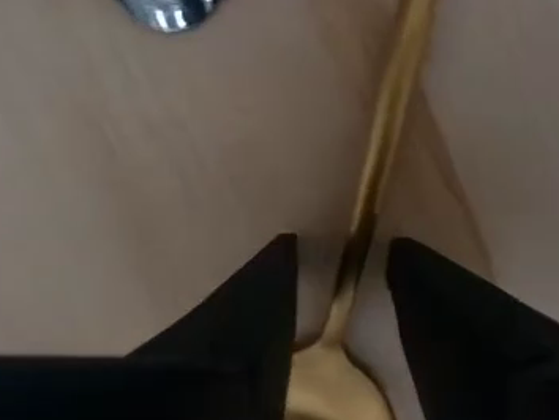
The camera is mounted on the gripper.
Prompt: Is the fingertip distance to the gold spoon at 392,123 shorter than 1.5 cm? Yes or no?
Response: no

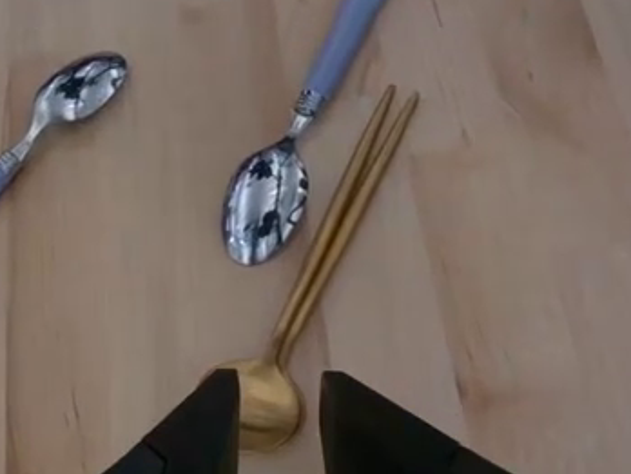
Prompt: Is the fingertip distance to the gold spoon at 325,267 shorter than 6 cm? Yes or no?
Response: no

